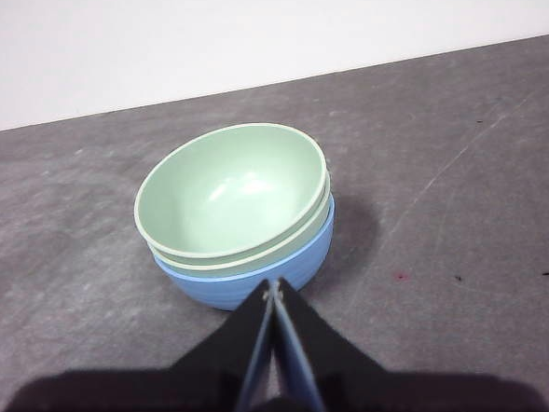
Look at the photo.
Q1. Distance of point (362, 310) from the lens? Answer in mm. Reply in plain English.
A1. Depth: 281 mm.

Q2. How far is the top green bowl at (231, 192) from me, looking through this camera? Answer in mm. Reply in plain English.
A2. The depth is 376 mm.

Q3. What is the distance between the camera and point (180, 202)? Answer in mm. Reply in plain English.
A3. Looks like 343 mm.

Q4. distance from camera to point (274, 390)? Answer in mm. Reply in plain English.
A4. 240 mm from the camera.

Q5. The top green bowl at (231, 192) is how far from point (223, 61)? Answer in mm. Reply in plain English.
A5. Just about 438 mm.

